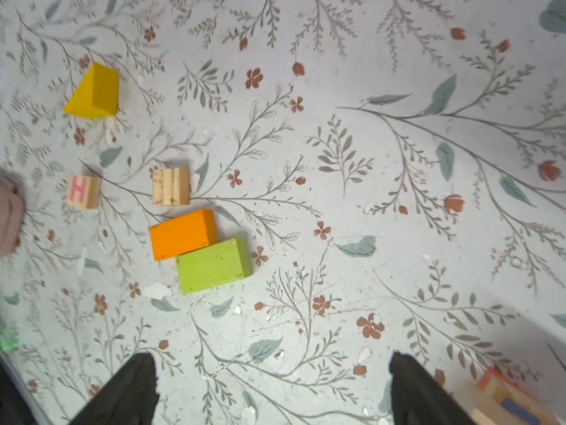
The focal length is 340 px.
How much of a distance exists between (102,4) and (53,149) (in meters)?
0.16

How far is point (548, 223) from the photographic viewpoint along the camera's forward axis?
20.1 cm

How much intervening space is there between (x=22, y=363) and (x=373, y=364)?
37.6cm

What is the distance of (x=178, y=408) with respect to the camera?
0.29 meters

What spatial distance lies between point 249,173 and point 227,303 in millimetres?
101

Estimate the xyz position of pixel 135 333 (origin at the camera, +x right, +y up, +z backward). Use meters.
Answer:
(-0.136, -0.103, -0.312)

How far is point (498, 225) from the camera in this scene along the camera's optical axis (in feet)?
0.69

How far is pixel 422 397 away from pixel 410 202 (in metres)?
0.16

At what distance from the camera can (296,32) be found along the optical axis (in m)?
0.26

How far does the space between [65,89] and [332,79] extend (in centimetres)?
29.9

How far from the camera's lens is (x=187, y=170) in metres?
0.29

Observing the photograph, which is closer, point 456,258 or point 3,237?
point 456,258

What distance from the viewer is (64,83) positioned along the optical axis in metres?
0.35

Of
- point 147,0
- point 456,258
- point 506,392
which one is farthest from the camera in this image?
point 147,0

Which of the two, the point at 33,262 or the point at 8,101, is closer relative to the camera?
the point at 33,262

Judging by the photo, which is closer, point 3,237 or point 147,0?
point 147,0

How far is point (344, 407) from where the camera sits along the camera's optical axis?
0.24 m

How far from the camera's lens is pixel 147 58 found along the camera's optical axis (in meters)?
0.31

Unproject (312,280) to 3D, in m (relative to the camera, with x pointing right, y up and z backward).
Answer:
(0.021, -0.046, -0.252)

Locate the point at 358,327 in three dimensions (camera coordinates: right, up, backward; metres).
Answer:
(0.052, -0.073, -0.240)

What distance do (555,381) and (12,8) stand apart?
62.6 cm

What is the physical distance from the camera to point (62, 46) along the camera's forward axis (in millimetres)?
357

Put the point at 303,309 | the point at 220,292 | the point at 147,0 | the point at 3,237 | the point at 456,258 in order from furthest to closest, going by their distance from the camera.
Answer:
the point at 3,237, the point at 147,0, the point at 220,292, the point at 303,309, the point at 456,258
